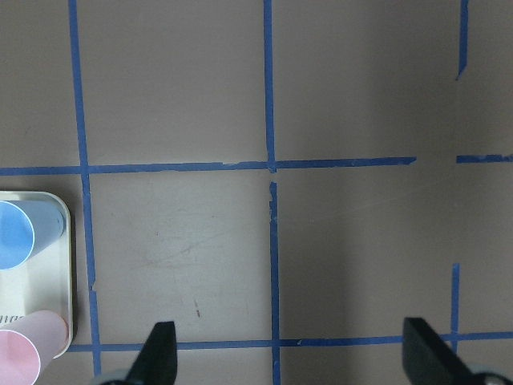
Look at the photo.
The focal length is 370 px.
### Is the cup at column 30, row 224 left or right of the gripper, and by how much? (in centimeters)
Just about 25.8 centimeters left.

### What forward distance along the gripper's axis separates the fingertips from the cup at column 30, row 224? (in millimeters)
I'd say 236 millimeters.

